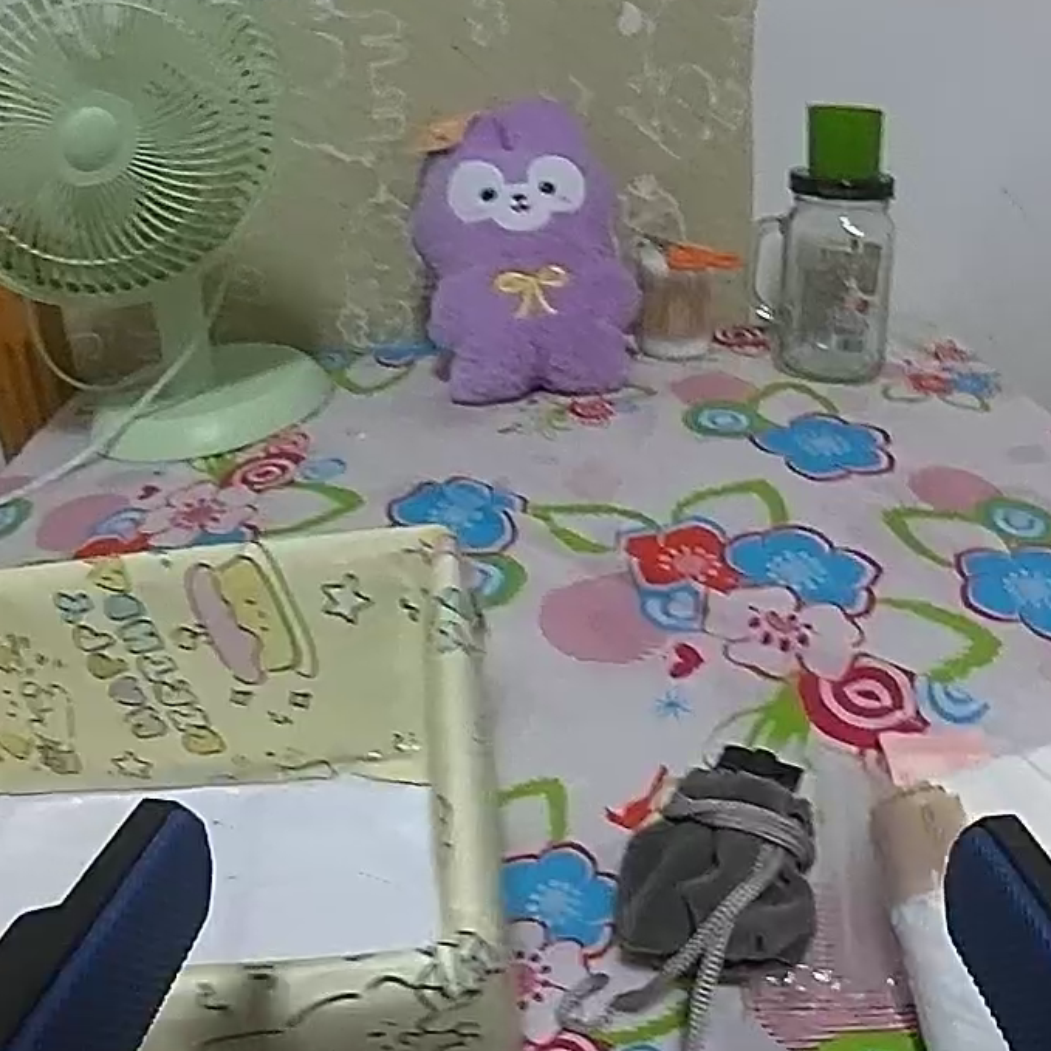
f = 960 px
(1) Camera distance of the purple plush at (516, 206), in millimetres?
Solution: 597 millimetres
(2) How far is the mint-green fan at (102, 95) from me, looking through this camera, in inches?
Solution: 16.3 inches
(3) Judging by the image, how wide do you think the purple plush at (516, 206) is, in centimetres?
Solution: 12.5 centimetres
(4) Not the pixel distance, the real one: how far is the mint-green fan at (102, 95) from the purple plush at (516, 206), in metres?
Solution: 0.278 metres
